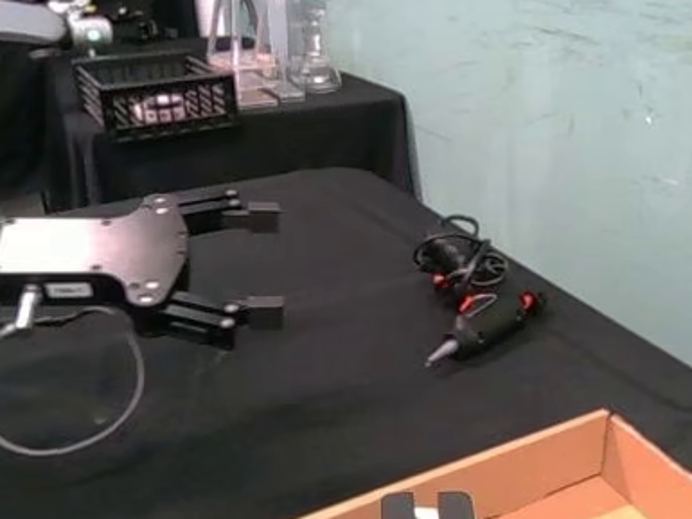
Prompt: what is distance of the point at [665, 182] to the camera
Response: 80.2 centimetres

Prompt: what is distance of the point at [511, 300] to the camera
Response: 50.9 centimetres

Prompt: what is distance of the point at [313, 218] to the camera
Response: 73.8 centimetres

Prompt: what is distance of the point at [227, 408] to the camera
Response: 44.3 centimetres

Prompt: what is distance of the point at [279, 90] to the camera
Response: 136.8 centimetres

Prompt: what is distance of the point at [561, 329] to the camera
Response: 51.3 centimetres

